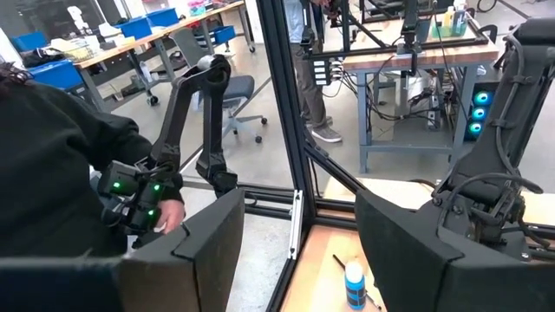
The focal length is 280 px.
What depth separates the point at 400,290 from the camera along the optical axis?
0.248 feet

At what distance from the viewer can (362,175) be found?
199.9cm

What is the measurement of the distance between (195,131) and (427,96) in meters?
2.39

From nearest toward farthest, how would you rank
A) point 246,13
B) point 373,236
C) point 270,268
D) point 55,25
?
point 373,236, point 270,268, point 55,25, point 246,13

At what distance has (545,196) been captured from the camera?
62.3cm

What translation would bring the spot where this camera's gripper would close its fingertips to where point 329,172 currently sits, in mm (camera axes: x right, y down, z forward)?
(101, 21, 478)

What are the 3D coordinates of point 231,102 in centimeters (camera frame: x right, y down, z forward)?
(-41.3, -47.0, 258.7)

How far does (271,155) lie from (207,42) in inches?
103.64

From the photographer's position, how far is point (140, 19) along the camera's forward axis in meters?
3.50

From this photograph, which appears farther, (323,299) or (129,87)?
(129,87)

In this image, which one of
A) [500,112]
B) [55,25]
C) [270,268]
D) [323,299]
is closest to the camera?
[500,112]

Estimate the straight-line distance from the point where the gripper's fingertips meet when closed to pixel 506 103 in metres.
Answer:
0.41

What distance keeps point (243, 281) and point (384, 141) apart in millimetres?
1673

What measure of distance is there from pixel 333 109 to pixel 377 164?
1.06m

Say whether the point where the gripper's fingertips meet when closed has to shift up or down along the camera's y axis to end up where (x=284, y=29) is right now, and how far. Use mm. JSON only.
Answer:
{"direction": "up", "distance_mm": 224}

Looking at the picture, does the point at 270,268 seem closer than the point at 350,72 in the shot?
Yes

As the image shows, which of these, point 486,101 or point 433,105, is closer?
point 486,101

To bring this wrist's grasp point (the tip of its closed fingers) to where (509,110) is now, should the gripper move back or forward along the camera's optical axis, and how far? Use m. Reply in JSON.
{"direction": "forward", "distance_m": 0.269}

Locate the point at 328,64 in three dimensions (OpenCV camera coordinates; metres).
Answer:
(0.340, -0.584, 1.839)

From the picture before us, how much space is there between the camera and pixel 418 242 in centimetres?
6.7

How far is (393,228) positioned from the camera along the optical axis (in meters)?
0.08

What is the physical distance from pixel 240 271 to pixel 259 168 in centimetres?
178.0

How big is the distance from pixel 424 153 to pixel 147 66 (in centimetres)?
372.3

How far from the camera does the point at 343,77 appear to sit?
1.85 meters

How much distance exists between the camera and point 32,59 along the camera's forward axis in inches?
114.94

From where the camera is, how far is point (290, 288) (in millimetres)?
570

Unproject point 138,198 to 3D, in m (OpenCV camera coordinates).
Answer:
(-0.239, 0.078, 0.487)
